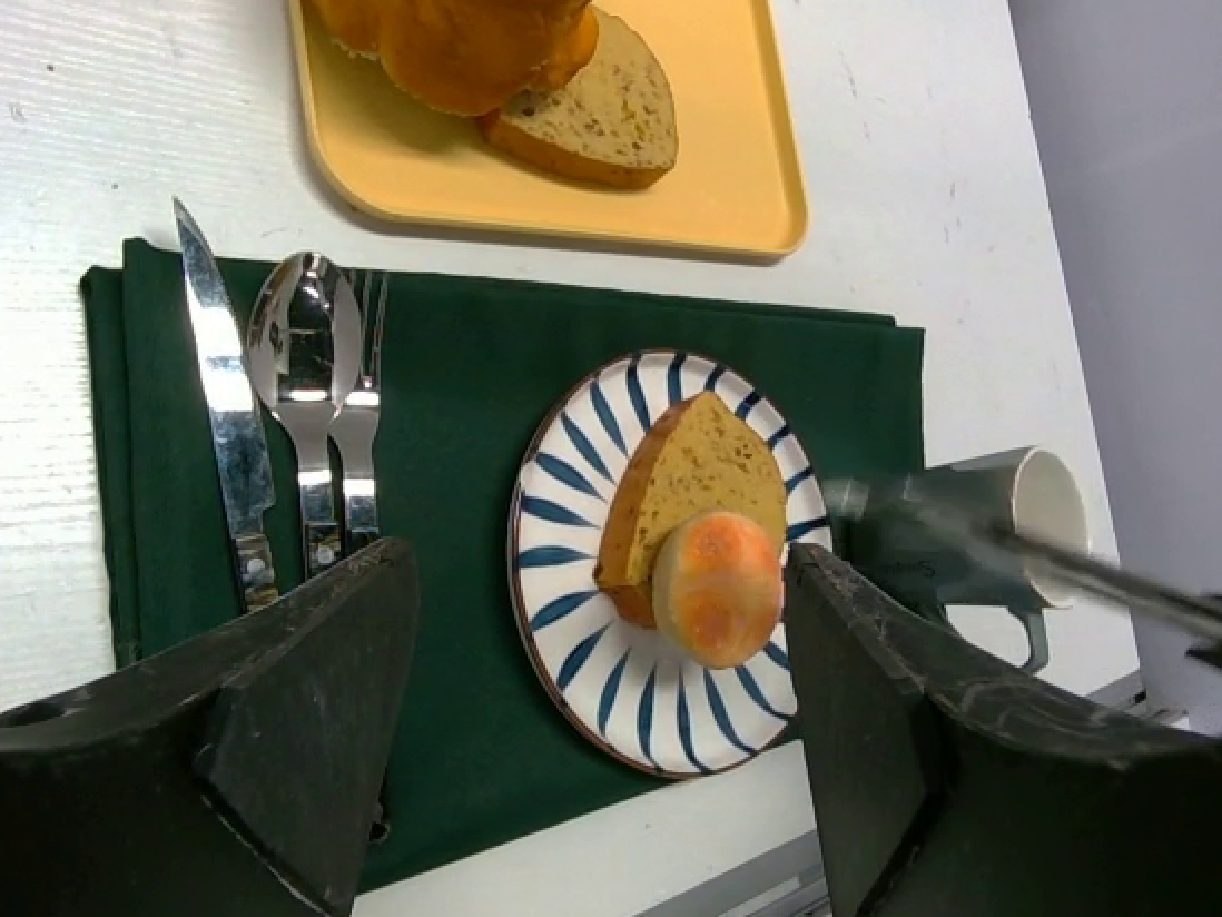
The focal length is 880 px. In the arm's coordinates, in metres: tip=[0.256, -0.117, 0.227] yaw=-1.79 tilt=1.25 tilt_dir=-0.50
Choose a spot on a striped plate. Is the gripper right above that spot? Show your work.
Striped plate: pixel (673, 715)
Spot straight below the gripper: (235, 627)
Offset right in the image: about 0.194 m
Offset up in the image: about -0.030 m
Image right, in the arm's axes = (cos(yaw), sin(yaw)) = (cos(-1.79), sin(-1.79)) = (-0.217, -0.976)
Image up, in the arm's axes = (-sin(yaw), cos(yaw)) = (0.976, -0.217)
Move = offset right * image right + offset up * image up = 0.194 * (-0.217, -0.976) + (-0.030) * (0.976, -0.217) = (-0.071, -0.183) m
Goal = tip + move = (0.256, -0.117) + (-0.071, -0.183) = (0.185, -0.300) m
Distance to move = sqrt((-0.071)^2 + (-0.183)^2) = 0.196 m
Lined up (within 0.02 m)? 0.196 >= 0.02, so no
